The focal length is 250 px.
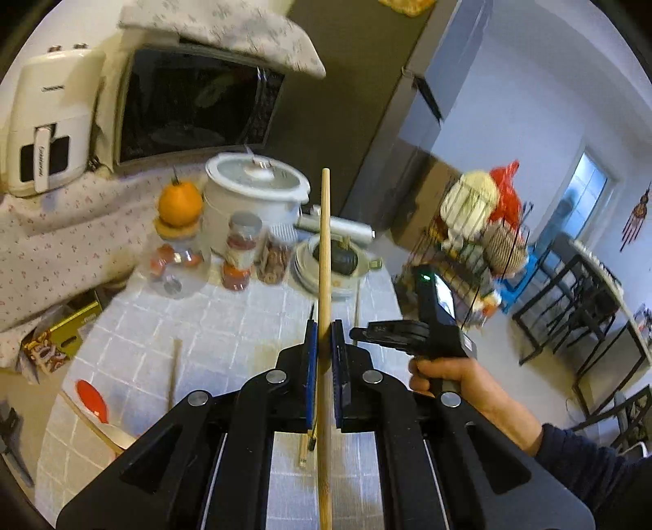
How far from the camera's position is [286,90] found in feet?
2.502

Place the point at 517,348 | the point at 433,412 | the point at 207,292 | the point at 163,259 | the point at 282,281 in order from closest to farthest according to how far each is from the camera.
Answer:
1. the point at 433,412
2. the point at 163,259
3. the point at 207,292
4. the point at 282,281
5. the point at 517,348

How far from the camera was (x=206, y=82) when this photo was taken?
15.26 inches

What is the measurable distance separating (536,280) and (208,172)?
308.8 centimetres

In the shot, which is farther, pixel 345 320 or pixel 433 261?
pixel 433 261

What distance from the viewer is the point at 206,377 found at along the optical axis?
320mm

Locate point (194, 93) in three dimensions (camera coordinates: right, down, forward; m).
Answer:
(-0.279, -0.369, 0.384)

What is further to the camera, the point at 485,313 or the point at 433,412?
the point at 485,313

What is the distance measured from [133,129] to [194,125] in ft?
0.496

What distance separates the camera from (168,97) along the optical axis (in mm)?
343

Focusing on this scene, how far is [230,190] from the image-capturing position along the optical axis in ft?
1.385

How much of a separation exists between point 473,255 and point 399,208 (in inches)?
36.08

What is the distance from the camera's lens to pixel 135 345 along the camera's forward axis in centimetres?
29.9

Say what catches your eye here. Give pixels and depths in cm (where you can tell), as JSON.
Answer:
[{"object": "dark green squash", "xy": [340, 257], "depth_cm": 51.7}, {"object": "wire rack", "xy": [477, 245]}, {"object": "long wooden stick-shaped utensil", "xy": [325, 245], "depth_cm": 15.1}, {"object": "white cooker", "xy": [257, 196], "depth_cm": 42.6}, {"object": "microwave", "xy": [196, 102], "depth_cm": 40.5}, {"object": "white tiled table", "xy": [228, 326], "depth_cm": 40.6}]

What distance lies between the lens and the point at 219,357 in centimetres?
35.5

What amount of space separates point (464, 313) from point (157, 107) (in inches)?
34.64

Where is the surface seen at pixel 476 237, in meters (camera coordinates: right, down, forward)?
(0.401, -0.078, 0.579)

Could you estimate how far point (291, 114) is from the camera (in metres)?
0.793
